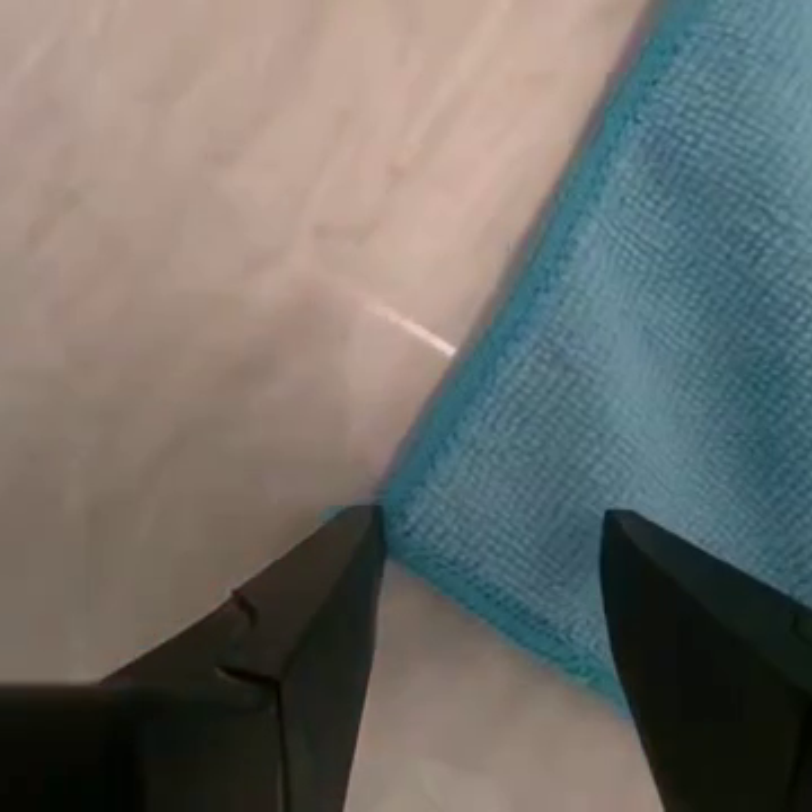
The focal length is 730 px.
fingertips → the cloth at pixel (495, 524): 5 mm
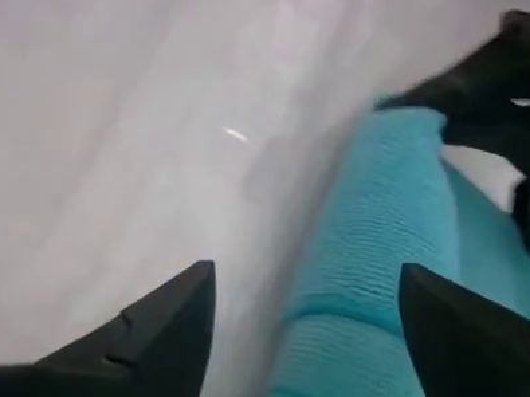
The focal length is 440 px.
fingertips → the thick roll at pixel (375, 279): 47 mm
